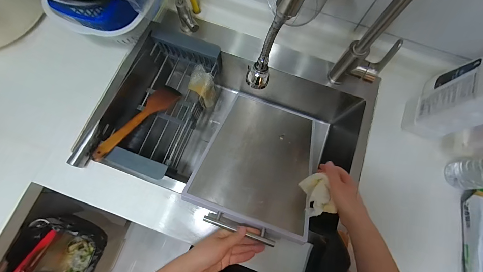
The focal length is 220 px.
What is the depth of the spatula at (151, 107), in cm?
56.7
